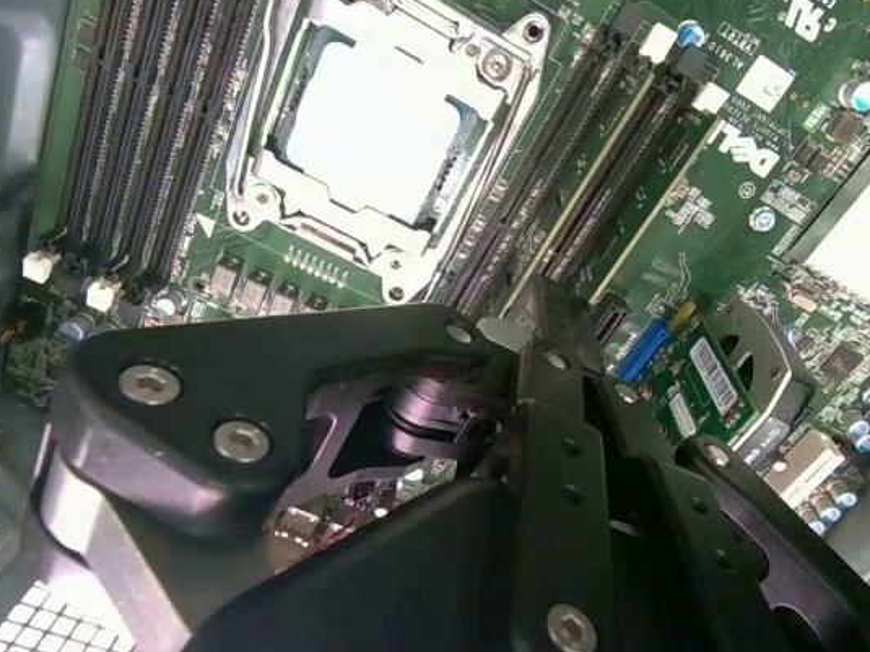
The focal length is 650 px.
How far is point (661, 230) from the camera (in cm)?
21.2
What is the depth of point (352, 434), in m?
0.11
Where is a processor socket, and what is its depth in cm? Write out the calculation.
Pixel: (387, 106)
Opposite edges: (247, 95), (499, 168)
Size in the image = √((499 − 247)² + (168 − 95)²) = 262 px
True size ≈ 7.7 cm
Depth = focal length × true size / size in the image = 650 × 7.7 / 262 = 19.1 cm
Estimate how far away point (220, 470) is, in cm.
6.6
